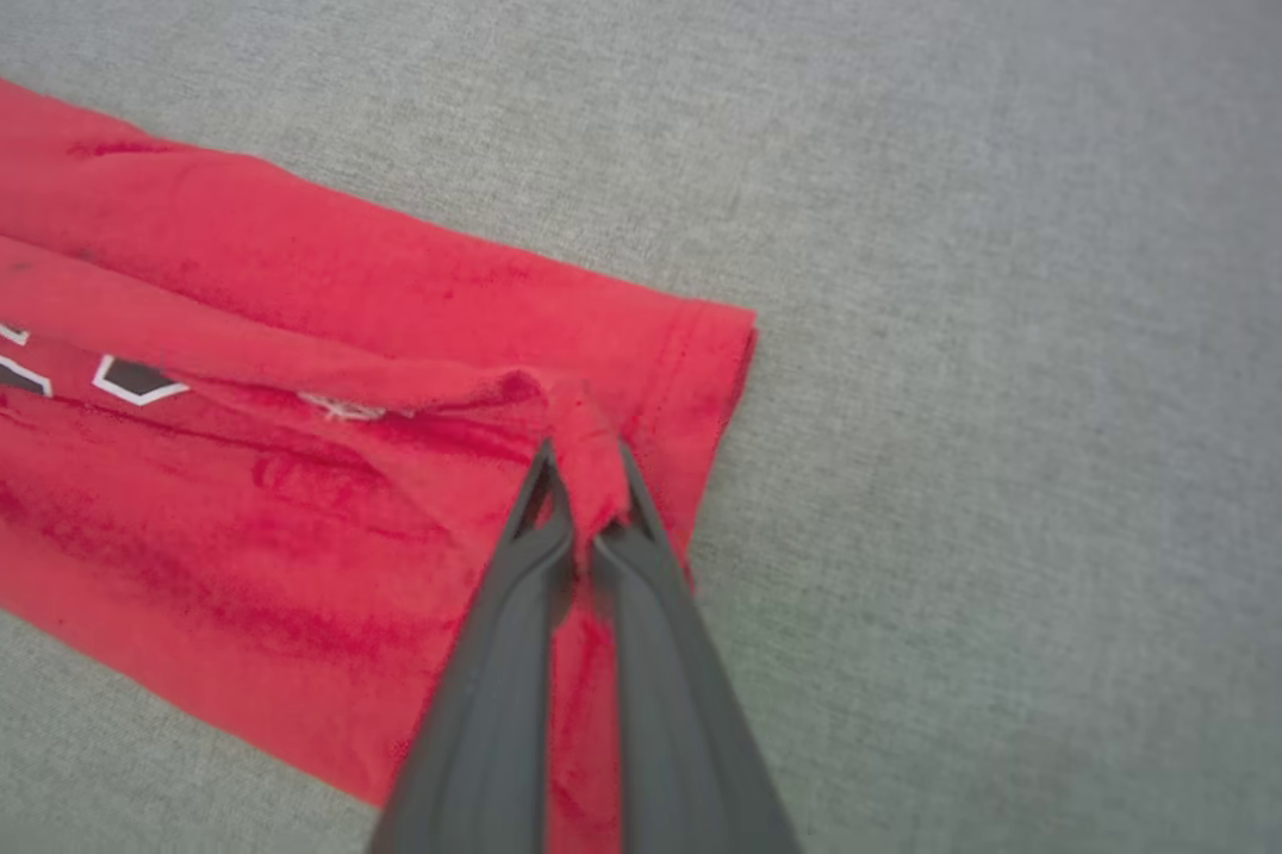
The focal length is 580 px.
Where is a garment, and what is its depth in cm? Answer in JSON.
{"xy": [279, 367], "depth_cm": 14.3}
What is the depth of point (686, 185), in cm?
16.4
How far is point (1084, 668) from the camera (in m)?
0.13
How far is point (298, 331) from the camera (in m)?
0.16
